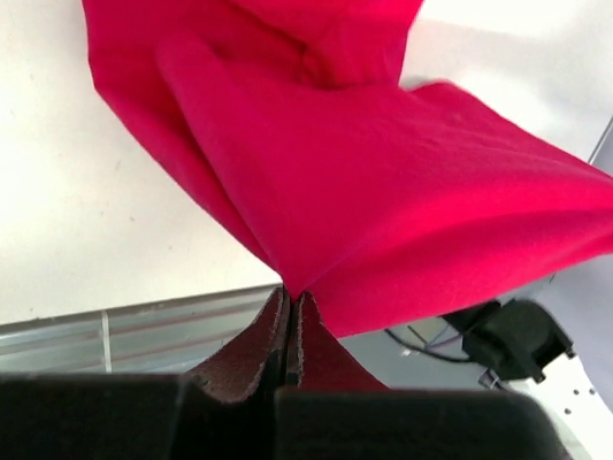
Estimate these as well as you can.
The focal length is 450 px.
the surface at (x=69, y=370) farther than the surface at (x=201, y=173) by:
13.0 centimetres
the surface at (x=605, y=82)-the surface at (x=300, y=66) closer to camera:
the surface at (x=300, y=66)
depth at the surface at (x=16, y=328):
30.9 centimetres
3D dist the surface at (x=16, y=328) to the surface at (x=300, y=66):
26.5 centimetres
